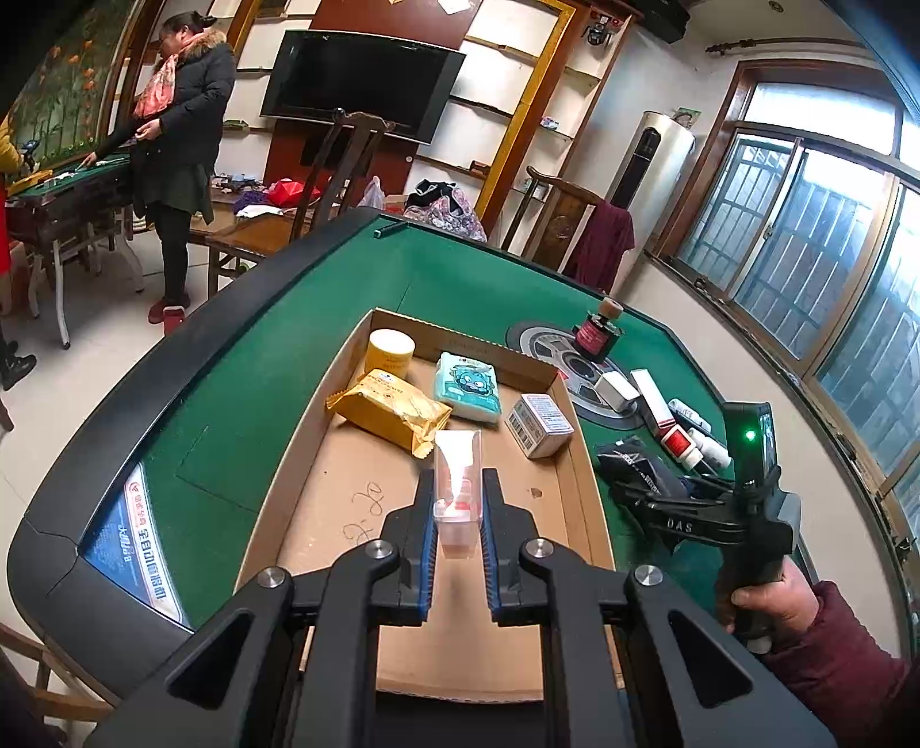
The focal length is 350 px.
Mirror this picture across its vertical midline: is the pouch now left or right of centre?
Left.
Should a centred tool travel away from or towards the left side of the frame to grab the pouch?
Away from.
